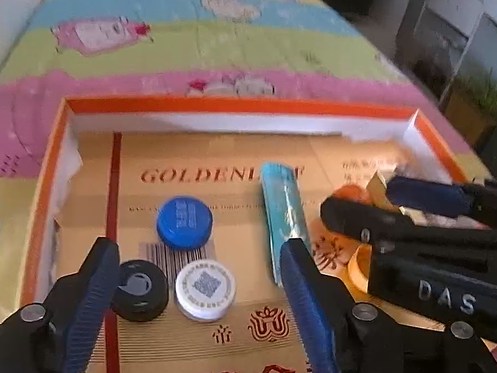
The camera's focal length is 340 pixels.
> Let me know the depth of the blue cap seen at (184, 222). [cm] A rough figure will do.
18 cm
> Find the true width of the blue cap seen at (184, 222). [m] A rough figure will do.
0.03 m
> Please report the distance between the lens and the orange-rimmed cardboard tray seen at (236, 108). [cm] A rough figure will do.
25 cm
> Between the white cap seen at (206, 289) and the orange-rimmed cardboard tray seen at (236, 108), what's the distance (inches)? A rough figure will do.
5 in
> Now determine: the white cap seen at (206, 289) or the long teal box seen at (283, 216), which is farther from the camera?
The long teal box
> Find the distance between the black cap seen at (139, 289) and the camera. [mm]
149 mm
